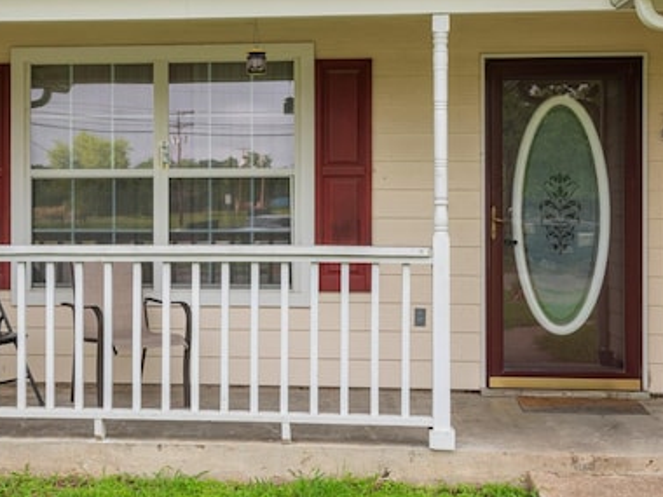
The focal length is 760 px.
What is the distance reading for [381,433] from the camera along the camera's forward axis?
3.68 metres

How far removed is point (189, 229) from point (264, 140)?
69 cm

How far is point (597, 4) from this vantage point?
11.3 feet

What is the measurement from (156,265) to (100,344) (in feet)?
2.85

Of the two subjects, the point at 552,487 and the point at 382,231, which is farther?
the point at 382,231

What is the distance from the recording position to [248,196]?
4443 mm

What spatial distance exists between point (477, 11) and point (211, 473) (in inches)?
94.0

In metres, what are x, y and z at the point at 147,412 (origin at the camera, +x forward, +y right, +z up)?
(3.45, -0.84, -0.75)

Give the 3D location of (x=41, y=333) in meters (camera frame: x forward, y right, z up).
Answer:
(4.46, -1.75, -0.52)

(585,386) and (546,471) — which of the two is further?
(585,386)

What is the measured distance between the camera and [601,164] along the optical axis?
4.51 meters

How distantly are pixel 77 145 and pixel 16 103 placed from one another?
438mm

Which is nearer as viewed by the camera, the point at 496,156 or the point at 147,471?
the point at 147,471

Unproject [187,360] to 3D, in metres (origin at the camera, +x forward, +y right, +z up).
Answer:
(3.83, -0.73, -0.56)

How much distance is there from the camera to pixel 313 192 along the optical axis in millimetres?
4407

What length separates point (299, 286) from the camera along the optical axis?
4.42m

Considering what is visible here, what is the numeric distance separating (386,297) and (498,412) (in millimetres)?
877

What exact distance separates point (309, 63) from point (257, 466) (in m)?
2.25

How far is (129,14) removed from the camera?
340cm

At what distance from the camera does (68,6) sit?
3.38 metres

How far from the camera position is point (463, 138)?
4438 millimetres
